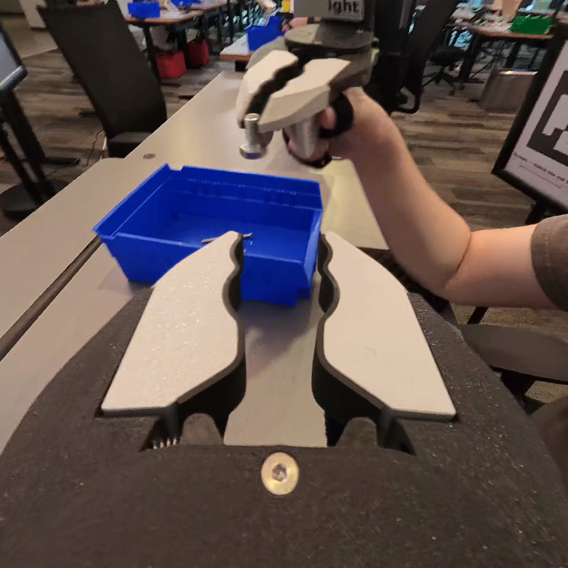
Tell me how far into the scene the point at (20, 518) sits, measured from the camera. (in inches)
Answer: 2.0 in
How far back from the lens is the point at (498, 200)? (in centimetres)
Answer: 204.8 cm
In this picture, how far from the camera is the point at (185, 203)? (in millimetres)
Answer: 587 mm
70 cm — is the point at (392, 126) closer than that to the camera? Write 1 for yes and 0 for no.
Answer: 1
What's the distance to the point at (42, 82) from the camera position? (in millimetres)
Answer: 3683 mm
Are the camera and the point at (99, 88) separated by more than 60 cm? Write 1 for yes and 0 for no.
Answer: 1
